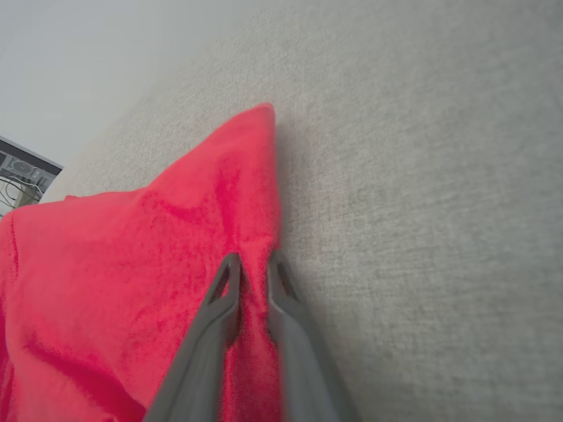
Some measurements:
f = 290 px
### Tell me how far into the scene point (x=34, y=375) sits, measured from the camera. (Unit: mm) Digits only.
117

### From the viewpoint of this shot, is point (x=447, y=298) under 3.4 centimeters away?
No

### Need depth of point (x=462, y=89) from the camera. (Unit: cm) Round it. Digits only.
9

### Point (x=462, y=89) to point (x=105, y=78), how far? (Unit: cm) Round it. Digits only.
74

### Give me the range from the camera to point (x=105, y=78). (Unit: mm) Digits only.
620

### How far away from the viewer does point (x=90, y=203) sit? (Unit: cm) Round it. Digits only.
15

